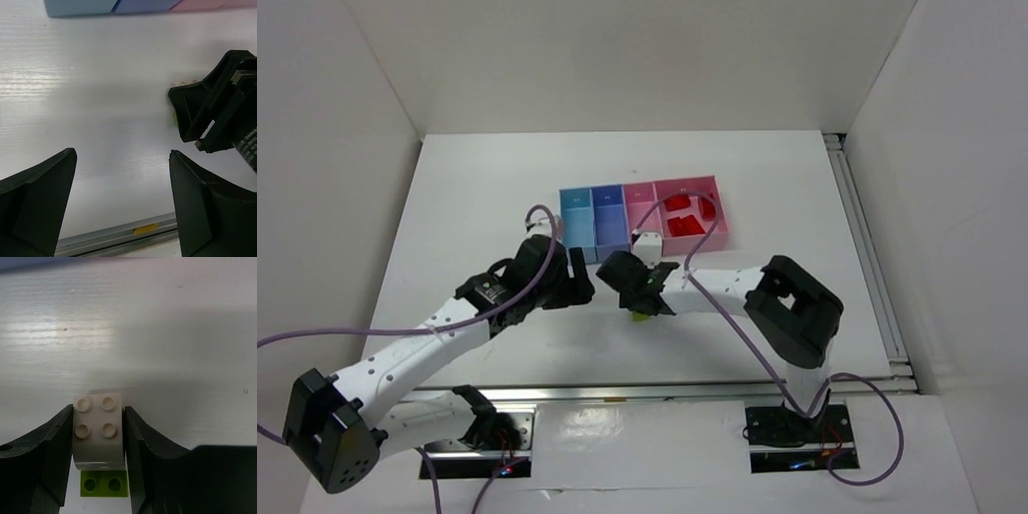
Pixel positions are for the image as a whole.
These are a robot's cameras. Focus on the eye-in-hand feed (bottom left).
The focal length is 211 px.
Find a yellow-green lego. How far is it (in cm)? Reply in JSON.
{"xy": [103, 484], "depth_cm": 13.3}
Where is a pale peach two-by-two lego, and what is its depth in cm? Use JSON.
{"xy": [98, 433], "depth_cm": 12.7}
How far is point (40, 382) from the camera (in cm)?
16.1
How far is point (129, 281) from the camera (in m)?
0.141
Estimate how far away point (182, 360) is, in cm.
14.8
